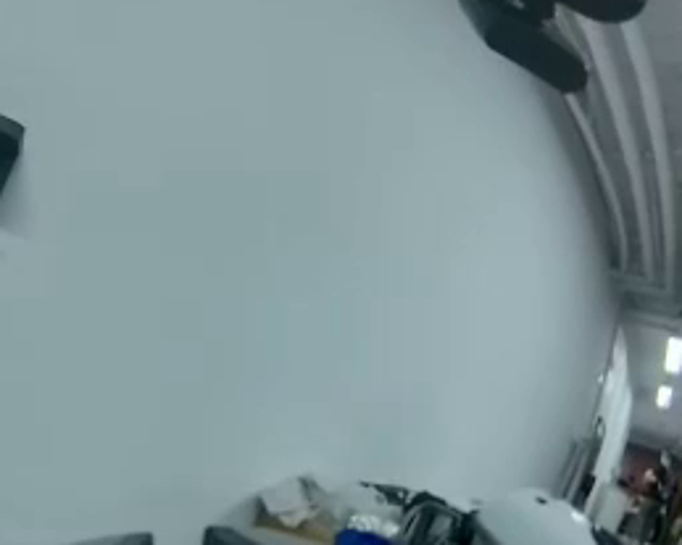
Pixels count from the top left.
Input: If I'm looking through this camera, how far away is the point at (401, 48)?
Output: 108.3 centimetres.
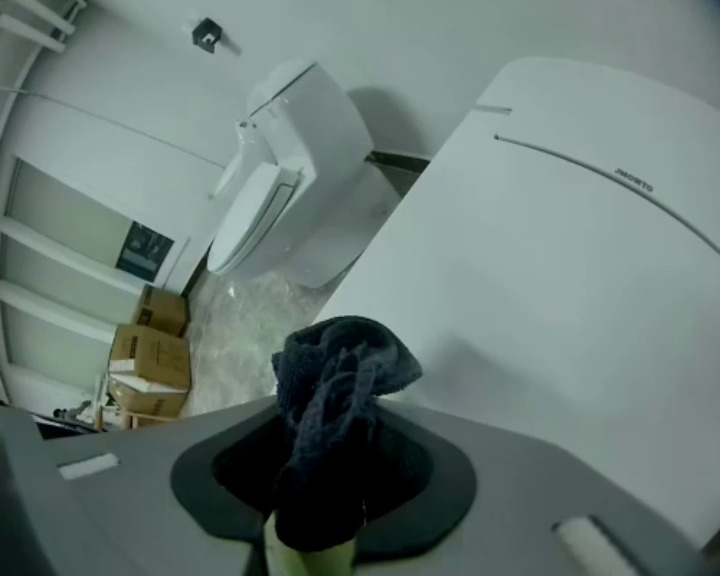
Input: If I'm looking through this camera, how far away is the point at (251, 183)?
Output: 70.2 centimetres.
